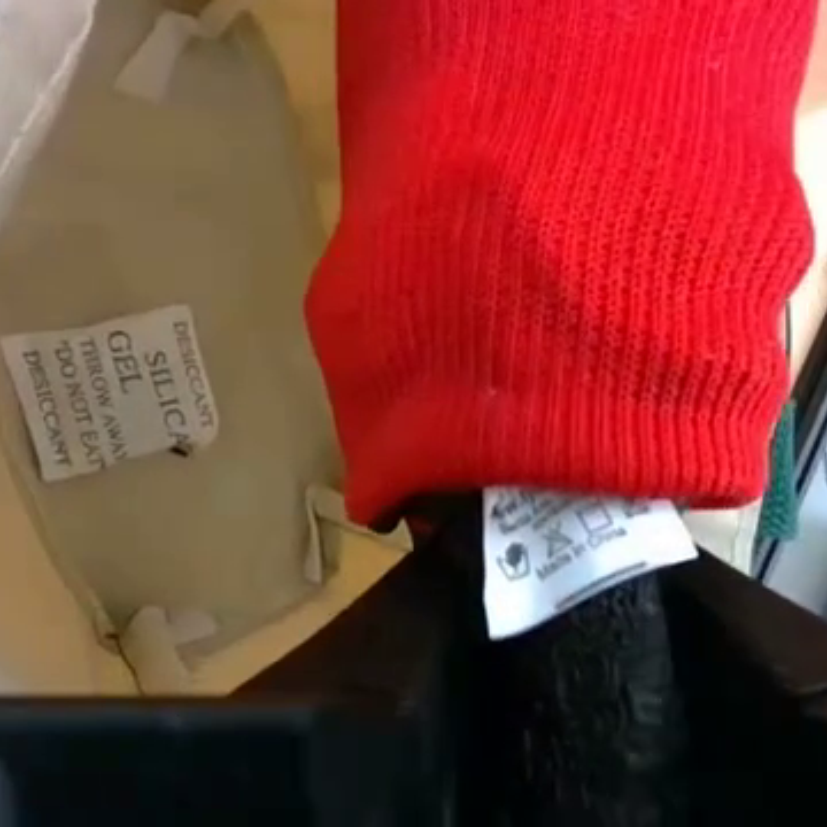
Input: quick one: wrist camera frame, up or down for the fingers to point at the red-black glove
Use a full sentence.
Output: For pointing at the red-black glove, the required shift in the wrist image is up.
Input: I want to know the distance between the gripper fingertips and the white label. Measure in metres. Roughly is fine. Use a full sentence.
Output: The white label lies roughly 0.03 metres from the fingertips.
